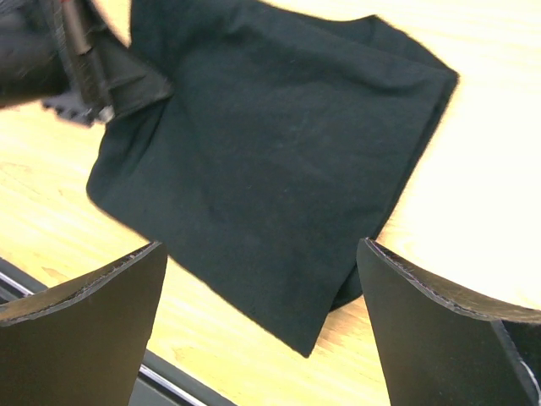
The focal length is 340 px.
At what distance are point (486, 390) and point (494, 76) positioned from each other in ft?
0.76

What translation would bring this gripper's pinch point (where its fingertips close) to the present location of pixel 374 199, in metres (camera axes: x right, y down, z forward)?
(0.082, -0.024, 0.102)

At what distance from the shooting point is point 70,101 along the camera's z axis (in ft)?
0.75

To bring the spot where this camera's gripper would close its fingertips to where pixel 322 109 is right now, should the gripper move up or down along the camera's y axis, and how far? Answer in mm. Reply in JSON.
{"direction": "up", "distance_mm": 95}

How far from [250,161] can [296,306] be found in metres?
0.12

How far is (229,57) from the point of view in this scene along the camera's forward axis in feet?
0.94

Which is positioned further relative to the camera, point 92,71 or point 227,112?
point 227,112

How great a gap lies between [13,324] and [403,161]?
0.24 meters

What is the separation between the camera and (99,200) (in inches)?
13.35

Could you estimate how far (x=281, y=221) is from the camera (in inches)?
10.79

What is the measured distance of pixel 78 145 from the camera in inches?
14.10

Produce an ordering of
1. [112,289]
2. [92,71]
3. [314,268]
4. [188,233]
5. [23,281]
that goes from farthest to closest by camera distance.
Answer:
[23,281]
[188,233]
[314,268]
[92,71]
[112,289]

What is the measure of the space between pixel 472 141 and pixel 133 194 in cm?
29.3

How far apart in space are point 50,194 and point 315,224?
0.31 m

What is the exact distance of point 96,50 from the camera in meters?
0.22

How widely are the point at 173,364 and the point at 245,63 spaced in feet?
0.93

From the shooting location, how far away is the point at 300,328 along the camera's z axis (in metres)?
0.26

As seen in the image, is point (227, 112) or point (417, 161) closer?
point (417, 161)

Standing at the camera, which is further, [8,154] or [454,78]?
[8,154]

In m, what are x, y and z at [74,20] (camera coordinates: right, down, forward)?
(-0.119, -0.111, 0.198)

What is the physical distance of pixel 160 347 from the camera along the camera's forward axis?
0.32 meters

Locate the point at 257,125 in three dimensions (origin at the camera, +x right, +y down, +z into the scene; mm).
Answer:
(-12, -67, 279)

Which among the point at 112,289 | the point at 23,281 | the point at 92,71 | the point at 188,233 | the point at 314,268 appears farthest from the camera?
the point at 23,281

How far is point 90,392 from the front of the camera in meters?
0.09

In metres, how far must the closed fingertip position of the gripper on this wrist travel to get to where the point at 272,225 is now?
0.13

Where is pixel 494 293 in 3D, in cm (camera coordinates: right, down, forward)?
(15.1, 6.0, 22.5)

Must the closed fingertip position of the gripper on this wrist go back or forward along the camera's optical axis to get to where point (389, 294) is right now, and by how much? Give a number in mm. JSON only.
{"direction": "back", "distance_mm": 38}
